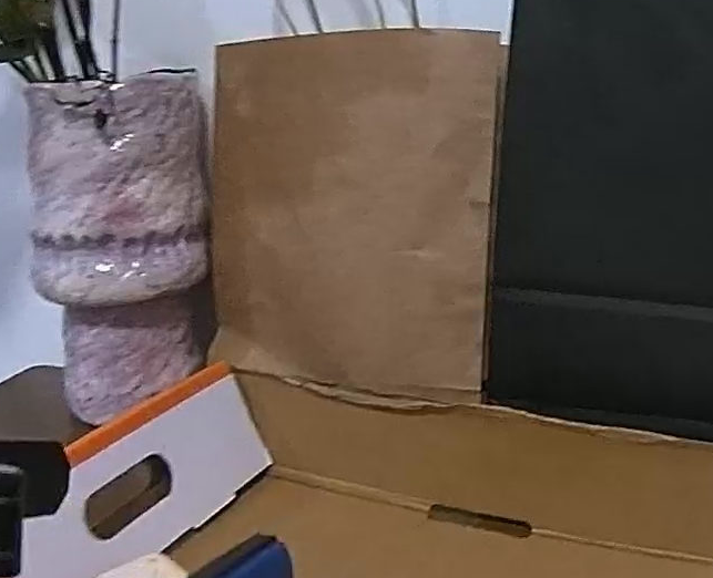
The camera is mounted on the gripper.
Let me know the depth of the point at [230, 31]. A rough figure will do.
59 centimeters.

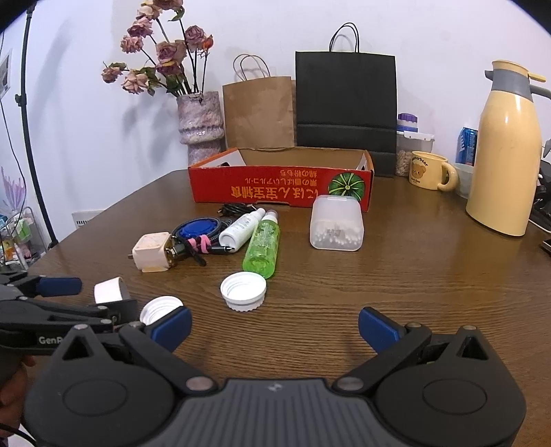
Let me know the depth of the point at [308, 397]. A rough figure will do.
5 centimeters.

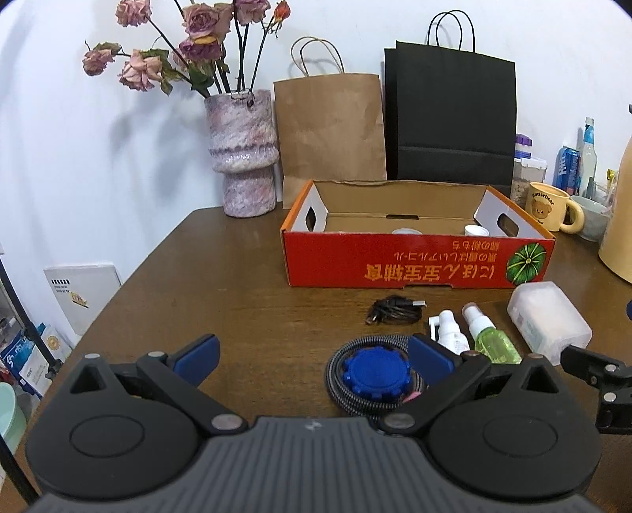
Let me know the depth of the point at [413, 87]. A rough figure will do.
43 centimeters.

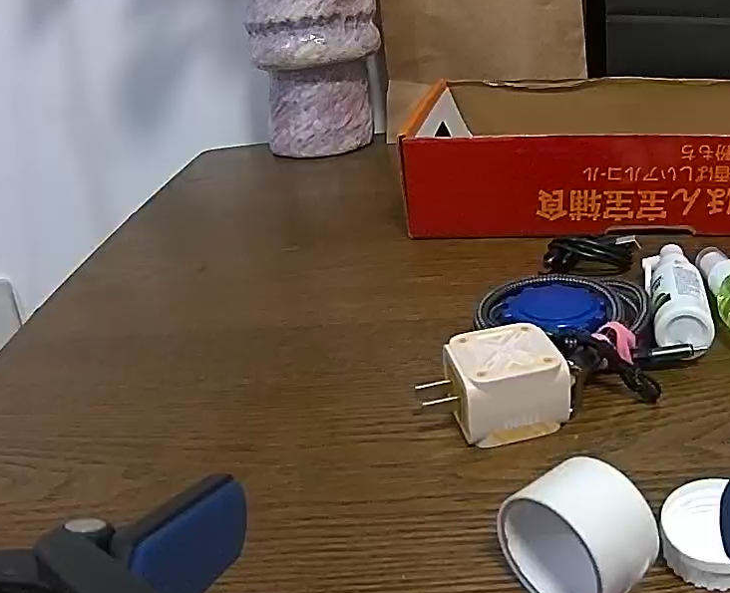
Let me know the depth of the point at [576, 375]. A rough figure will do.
30 centimeters.

